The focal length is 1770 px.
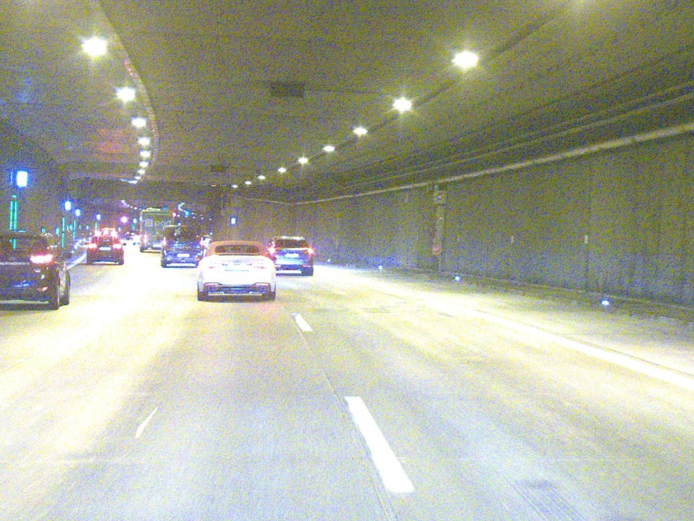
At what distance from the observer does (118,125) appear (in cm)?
6265

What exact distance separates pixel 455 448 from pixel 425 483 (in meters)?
1.78

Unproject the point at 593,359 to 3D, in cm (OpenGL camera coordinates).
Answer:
(299, -119, -2142)

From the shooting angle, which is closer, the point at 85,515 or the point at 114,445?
the point at 85,515

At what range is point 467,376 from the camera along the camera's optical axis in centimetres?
1884

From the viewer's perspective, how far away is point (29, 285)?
34.4m

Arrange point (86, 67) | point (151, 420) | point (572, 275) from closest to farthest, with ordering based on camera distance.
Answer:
point (151, 420) → point (86, 67) → point (572, 275)

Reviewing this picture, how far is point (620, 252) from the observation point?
40.9 m

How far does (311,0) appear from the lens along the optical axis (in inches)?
1055

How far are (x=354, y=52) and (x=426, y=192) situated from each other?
41.8 m

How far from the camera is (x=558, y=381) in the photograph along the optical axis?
18091 mm

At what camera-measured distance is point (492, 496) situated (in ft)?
33.4

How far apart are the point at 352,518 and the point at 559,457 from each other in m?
3.08

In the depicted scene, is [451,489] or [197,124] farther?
[197,124]

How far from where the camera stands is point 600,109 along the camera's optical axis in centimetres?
4384

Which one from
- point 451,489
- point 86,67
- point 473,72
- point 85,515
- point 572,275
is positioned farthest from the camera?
point 572,275

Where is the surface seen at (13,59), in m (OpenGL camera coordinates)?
(-7.34, 4.39, -38.91)

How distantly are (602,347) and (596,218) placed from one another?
20.3 meters

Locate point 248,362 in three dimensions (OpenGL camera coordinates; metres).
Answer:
(-1.13, -1.16, -20.17)

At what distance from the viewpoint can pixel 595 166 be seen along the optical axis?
44.1m

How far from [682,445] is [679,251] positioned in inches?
911

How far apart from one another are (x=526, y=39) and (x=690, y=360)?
10.6 metres

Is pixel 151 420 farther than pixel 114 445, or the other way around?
pixel 151 420
